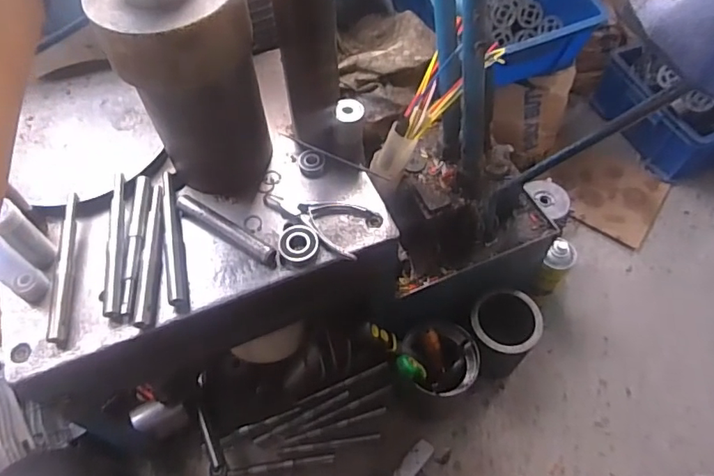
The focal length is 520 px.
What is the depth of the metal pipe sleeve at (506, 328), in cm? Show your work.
Edges: (504, 288), (504, 378)
True size across the line of sight: about 15.5 cm
Apparent size = 378 - 288 = 90 px
Depth = focal length * true size / apparent size = 520 * 15.5 / 90 = 89.6 cm
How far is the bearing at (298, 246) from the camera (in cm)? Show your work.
Edges: (297, 224), (298, 268)
True size across the line of sight: about 5.1 cm
Apparent size = sqrt((298 - 297)^2 + (268 - 224)^2) = 44 px
Depth = focal length * true size / apparent size = 520 * 5.1 / 44 = 60.3 cm
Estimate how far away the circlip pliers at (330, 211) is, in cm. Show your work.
Edges: (264, 196), (381, 222)
True size across the line of sight: about 14.7 cm
Apparent size = sqrt((381 - 264)^2 + (222 - 196)^2) = 120 px
Depth = focal length * true size / apparent size = 520 * 14.7 / 120 = 63.7 cm
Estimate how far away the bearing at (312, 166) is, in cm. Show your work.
Edges: (310, 149), (310, 179)
True size across the line of sight: about 3.8 cm
Apparent size = 179 - 149 = 30 px
Depth = focal length * true size / apparent size = 520 * 3.8 / 30 = 65.9 cm
